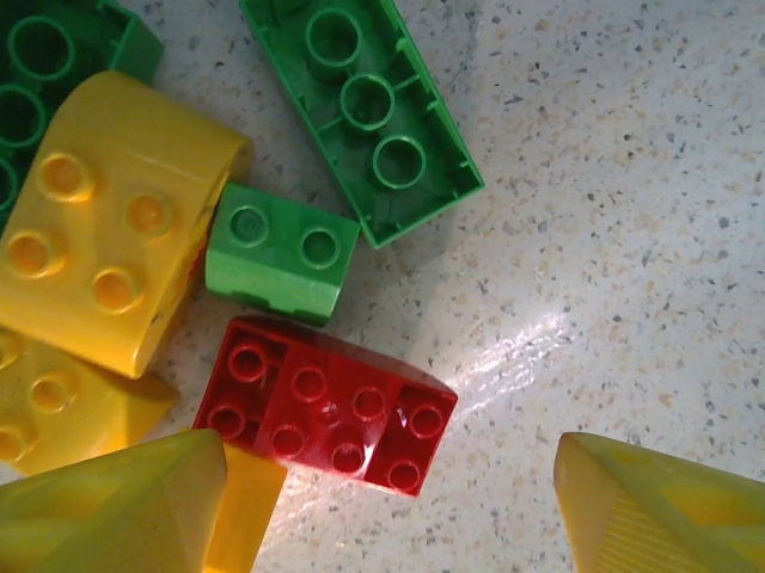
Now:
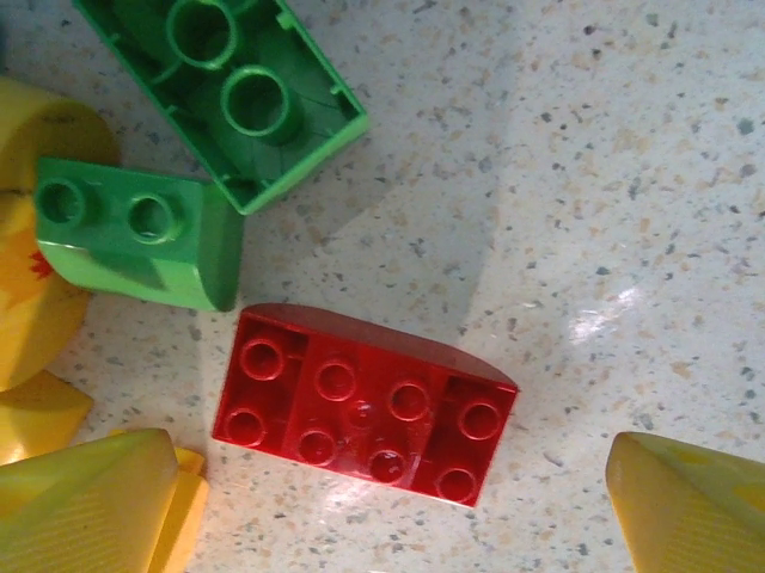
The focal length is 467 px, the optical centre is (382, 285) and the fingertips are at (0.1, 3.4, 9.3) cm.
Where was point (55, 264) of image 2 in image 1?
[209, 271]
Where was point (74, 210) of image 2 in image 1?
[258, 232]
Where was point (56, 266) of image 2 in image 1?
[208, 273]
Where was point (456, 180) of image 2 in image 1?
[519, 236]
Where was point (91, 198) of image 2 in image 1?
[273, 224]
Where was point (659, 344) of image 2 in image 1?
[651, 379]
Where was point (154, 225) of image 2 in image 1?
[314, 251]
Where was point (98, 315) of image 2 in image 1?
[199, 317]
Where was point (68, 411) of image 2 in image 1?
[159, 402]
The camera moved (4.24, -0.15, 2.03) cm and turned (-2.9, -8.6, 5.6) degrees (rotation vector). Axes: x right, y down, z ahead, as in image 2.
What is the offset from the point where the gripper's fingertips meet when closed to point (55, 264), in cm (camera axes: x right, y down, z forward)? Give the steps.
Same point in image 1: (209, 271)
Lens distortion: small
Corrected for the turn = (209, 271) rotated by (2.9, 8.6, -5.6) degrees = (283, 261)
Disparity in x = 283 - 55 = 228 px
Pixels from centre = 283 - 382 = -99 px
Depth = (focal length * move right - pixels from centre * move ahead) / disparity = (467 * 4.24 - (-99) * 2.03) / 228 = (1980.08 - (-200.97)) / 228 = 2181.05 / 228 = 9.6 cm
Right of the camera = (x - centre x) * depth / focal length = (55 - 382) * 9.6 / 467 = -6.7 cm
Down from the camera = (y - centre y) * depth / focal length = (264 - 285) * 9.6 / 467 = -0.4 cm
Offset = (right, down, depth) - fingertips = (-6.7, -0.4, 9.6) - (0.1, 3.4, 9.3) = (-6.8, -3.8, 0.3) cm
Between the fingers? no
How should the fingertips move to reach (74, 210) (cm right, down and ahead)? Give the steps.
Same point in image 1: (258, 232)
Lens distortion: small
Corrected for the turn = (258, 232) rotated by (2.9, 8.6, -5.6) degrees = (324, 219)
Disparity in x = 324 - 74 = 250 px
Pixels from centre = 324 - 382 = -58 px
Depth = (focal length * move right - pixels from centre * move ahead) / disparity = (467 * 4.24 - (-58) * 2.03) / 250 = (1980.08 - (-117.74)) / 250 = 2097.82 / 250 = 8.4 cm
Right of the camera = (x - centre x) * depth / focal length = (74 - 382) * 8.4 / 467 = -5.5 cm
Down from the camera = (y - centre y) * depth / focal length = (210 - 285) * 8.4 / 467 = -1.3 cm
Offset = (right, down, depth) - fingertips = (-5.5, -1.3, 8.4) - (0.1, 3.4, 9.3) = (-5.6, -4.7, -0.9) cm
Between the fingers? no
